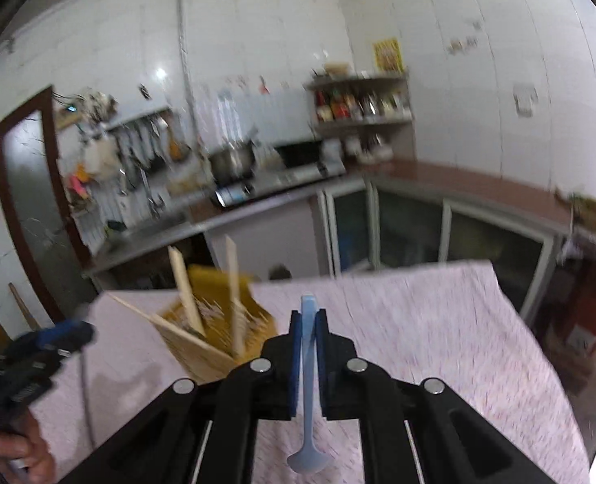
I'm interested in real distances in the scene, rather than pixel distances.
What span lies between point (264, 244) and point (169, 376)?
958 mm

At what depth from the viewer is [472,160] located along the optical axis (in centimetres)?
123.0

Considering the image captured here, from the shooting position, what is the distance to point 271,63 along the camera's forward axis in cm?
144.3

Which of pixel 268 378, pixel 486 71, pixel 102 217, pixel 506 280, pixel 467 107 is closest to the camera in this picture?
pixel 268 378

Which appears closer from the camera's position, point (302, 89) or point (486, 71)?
point (486, 71)

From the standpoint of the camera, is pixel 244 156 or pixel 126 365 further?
pixel 244 156

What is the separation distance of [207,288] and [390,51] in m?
1.993

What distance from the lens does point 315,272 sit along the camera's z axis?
1.513 metres

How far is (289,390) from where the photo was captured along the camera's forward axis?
67mm

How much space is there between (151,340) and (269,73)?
1.739 metres

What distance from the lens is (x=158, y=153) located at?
124.6 cm

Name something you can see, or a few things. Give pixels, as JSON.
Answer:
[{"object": "blue spoon", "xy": [307, 391]}]

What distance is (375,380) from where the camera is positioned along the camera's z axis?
69mm

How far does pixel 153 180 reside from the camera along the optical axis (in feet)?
4.229

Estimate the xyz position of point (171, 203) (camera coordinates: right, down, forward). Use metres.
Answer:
(-0.782, -0.245, 1.408)

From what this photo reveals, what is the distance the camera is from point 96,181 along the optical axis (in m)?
1.153

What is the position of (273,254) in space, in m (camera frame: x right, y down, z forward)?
(-0.129, 0.064, 1.320)

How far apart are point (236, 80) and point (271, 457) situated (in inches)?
71.34
